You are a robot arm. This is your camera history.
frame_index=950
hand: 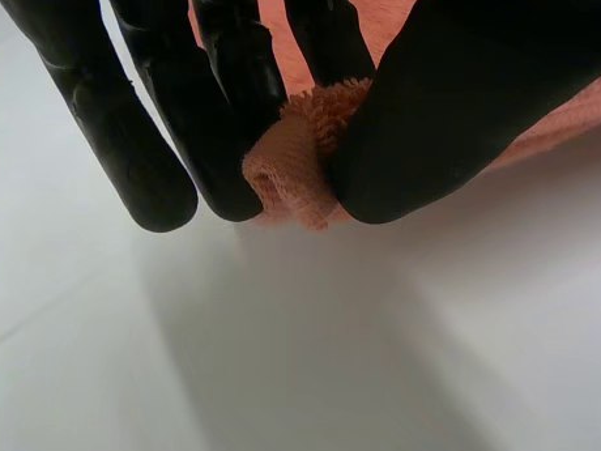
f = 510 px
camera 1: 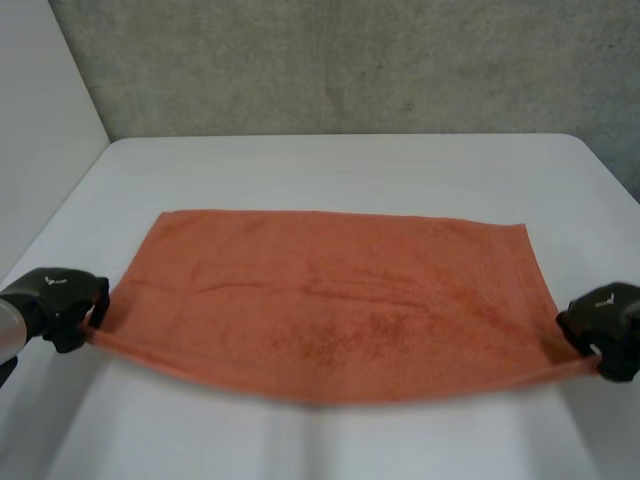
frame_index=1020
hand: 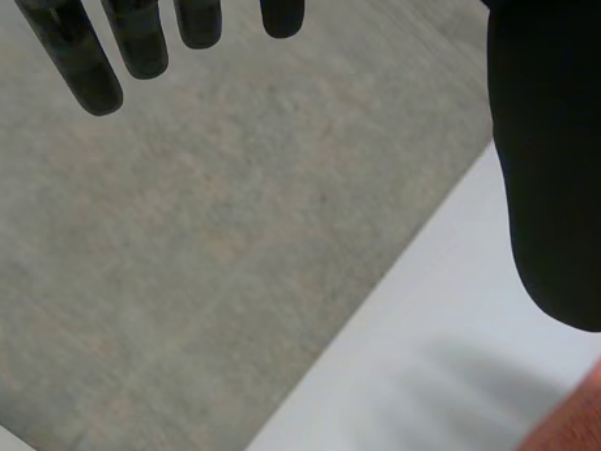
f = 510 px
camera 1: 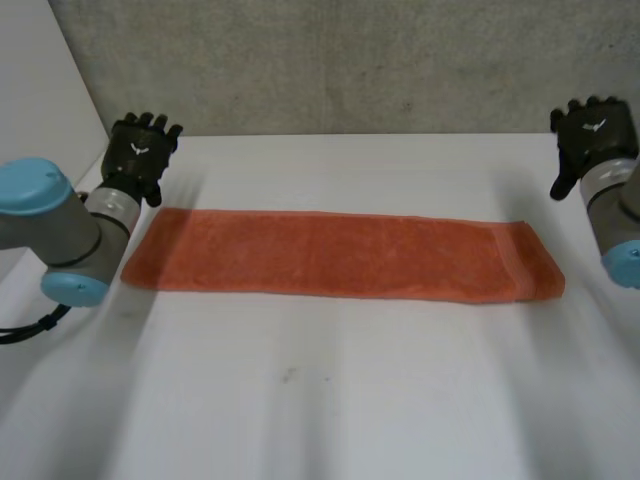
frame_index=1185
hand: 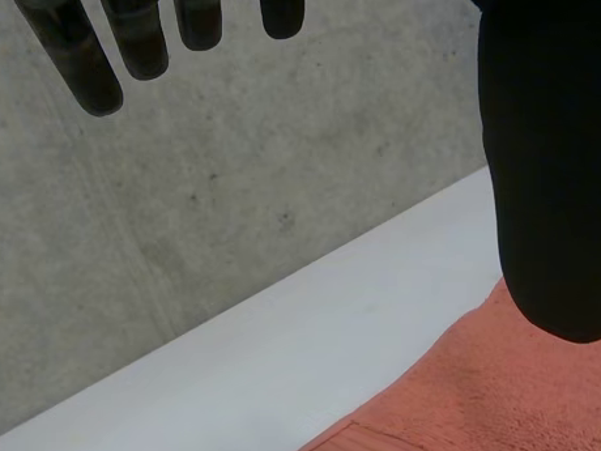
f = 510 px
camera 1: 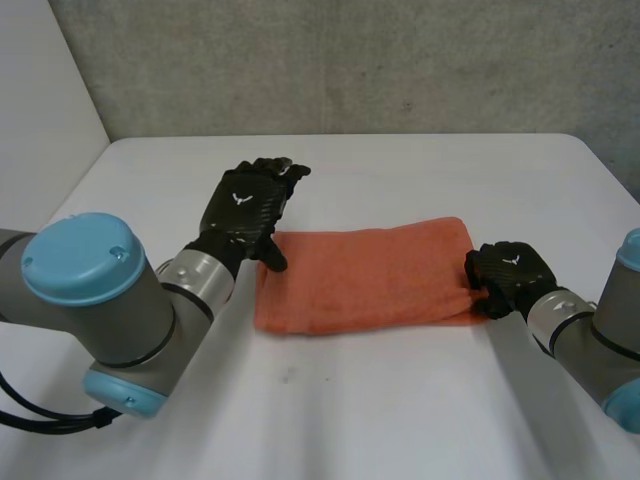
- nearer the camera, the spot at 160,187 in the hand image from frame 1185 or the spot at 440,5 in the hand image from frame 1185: The spot at 160,187 in the hand image from frame 1185
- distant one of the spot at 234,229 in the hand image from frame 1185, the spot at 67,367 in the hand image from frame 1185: The spot at 234,229 in the hand image from frame 1185
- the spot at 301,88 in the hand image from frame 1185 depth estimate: 0.75 m
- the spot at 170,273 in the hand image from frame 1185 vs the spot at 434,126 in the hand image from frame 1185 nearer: The spot at 170,273 in the hand image from frame 1185
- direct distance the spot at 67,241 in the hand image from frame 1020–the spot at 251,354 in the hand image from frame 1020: 0.21 m
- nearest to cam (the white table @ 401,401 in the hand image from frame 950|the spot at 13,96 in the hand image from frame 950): The white table @ 401,401 in the hand image from frame 950
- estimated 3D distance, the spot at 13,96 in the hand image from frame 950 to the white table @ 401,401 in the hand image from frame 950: 0.41 m
